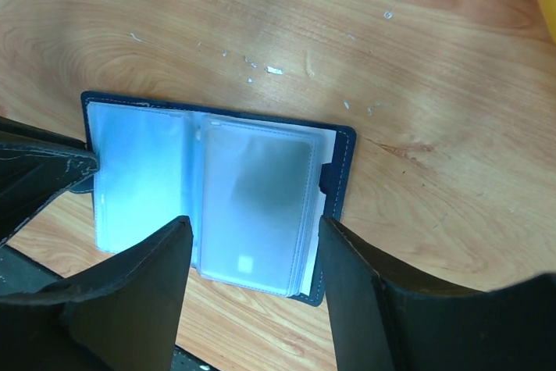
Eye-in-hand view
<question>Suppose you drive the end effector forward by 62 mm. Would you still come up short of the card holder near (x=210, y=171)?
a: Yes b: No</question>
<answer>b: No</answer>
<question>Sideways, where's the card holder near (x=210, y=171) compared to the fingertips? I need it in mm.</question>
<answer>Left: 18 mm</answer>
